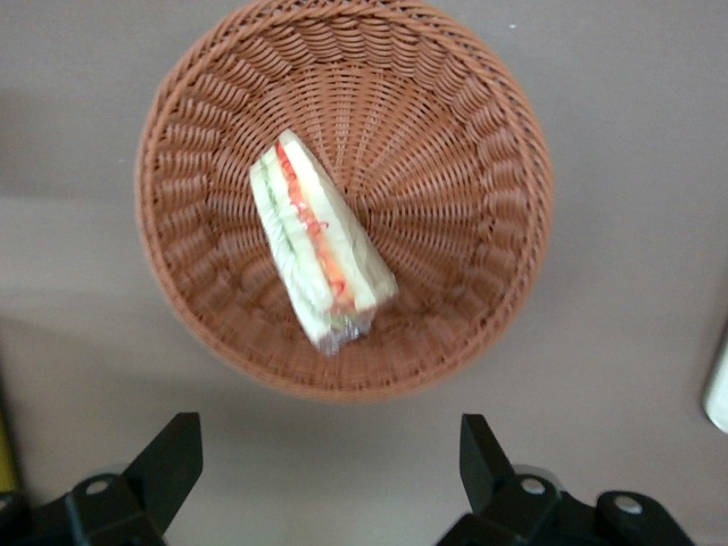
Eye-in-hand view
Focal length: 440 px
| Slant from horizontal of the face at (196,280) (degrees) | 56 |
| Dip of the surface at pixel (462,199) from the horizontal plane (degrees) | 4 |
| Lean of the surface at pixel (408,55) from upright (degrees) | 29 |
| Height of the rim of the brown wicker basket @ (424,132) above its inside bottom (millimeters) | 44 |
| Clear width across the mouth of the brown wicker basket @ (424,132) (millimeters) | 278 |
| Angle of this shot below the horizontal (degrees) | 72 |
